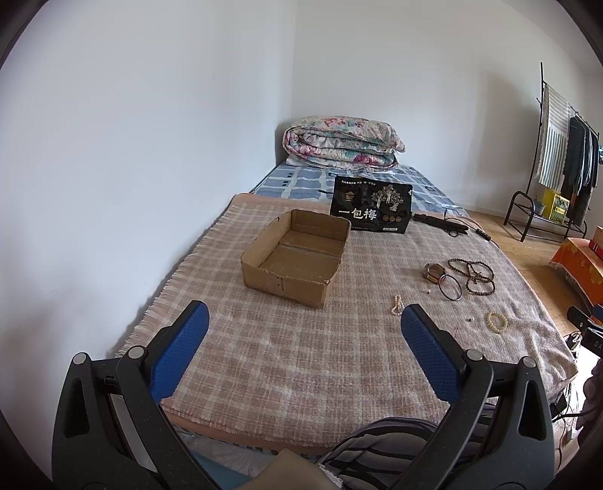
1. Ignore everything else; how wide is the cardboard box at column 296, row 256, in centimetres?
18.9
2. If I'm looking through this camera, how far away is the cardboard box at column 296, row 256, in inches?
20.6
